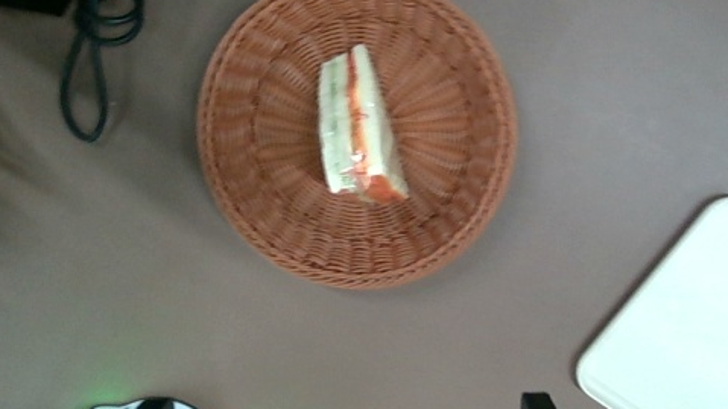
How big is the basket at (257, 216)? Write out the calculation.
Physical size ≈ 29.2 cm
Opposite edges: (228, 30), (482, 225)
Apparent size = √((482 − 228)² + (225 − 30)²) = 320 px
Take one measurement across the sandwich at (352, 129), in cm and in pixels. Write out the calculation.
Physical size ≈ 6.1 cm
Opposite edges: (320, 138), (387, 120)
Apparent size = √((387 − 320)² + (138 − 120)²) = 69 px
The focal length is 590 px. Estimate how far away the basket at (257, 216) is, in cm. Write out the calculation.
Depth = focal length × physical size / apparent size = 590 × 29.2 / 320 = 53.8 cm
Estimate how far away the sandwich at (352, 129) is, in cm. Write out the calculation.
Depth = focal length × physical size / apparent size = 590 × 6.1 / 69 = 52.2 cm
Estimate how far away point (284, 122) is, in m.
0.585
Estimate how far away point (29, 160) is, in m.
0.613
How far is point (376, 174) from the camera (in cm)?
47.7
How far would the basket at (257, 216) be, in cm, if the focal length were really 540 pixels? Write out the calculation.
Depth = focal length × physical size / apparent size = 540 × 29.2 / 320 = 49.3 cm
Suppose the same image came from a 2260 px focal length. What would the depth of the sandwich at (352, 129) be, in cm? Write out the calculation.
Depth = focal length × physical size / apparent size = 2260 × 6.1 / 69 = 199.8 cm
